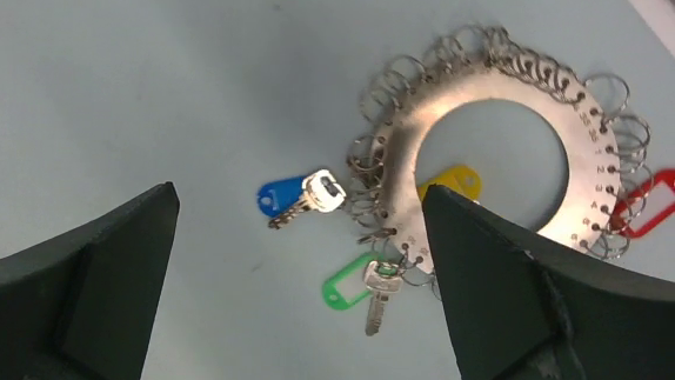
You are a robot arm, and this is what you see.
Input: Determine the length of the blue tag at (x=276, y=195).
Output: 2.9 cm
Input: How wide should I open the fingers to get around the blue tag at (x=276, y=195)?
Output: 1.9 cm
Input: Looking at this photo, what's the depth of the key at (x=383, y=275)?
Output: 29.0 cm
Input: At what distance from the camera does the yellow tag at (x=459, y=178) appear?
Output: 27.4 cm
